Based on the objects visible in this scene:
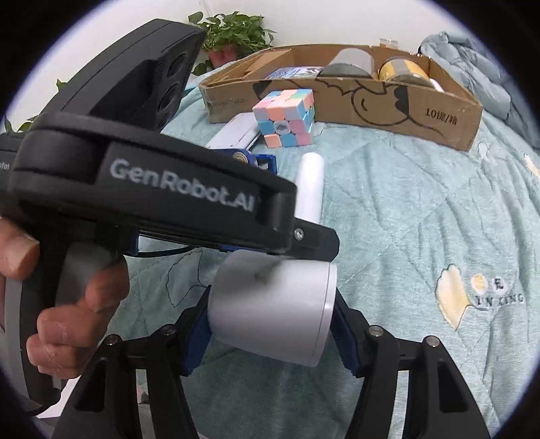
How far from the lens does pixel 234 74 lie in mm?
355

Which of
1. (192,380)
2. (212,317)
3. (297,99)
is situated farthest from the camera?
(297,99)

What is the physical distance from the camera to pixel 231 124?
0.857 feet

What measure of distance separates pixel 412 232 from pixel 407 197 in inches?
1.41

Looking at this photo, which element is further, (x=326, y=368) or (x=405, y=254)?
(x=405, y=254)

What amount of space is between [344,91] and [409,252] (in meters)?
0.189

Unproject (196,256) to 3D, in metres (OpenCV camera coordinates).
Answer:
(-0.064, 0.023, 0.163)

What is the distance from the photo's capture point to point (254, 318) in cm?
8.3

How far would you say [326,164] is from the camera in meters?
0.192

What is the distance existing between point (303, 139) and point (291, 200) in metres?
0.182

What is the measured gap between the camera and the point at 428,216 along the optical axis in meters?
0.134

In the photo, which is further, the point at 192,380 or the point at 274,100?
the point at 274,100

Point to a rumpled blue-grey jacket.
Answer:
(473, 74)

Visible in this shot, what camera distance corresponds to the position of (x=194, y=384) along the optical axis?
106mm

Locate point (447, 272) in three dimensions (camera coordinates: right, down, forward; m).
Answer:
(0.126, 0.031, 0.107)

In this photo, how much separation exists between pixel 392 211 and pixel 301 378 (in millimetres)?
138

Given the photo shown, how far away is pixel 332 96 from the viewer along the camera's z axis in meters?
0.201

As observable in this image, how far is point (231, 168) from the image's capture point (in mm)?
44
